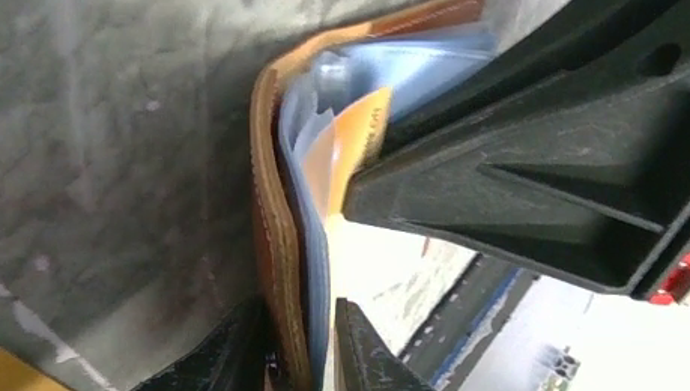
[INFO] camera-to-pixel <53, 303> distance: 5 in
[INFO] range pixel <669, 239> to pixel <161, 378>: 5 in
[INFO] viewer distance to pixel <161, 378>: 4 in
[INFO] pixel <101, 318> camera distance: 5 in
